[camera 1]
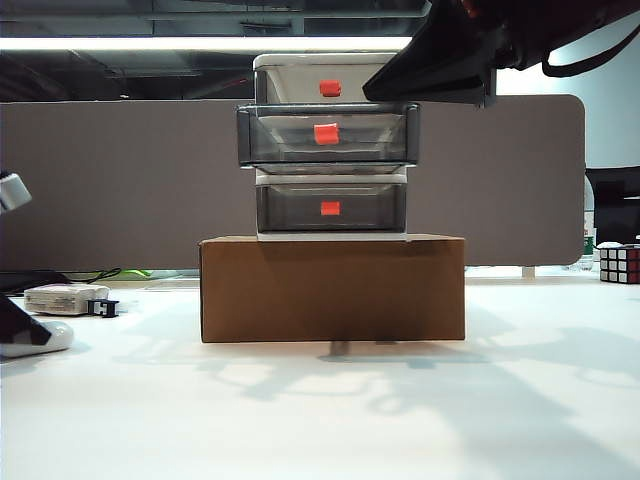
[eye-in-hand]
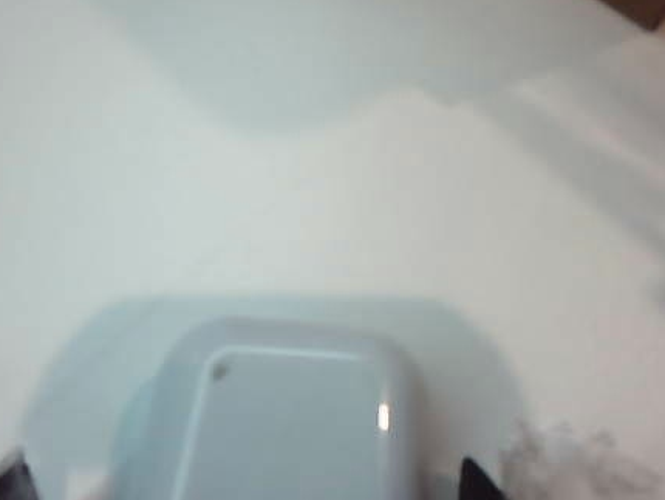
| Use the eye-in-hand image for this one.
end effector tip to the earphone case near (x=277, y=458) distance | 0.006 metres |
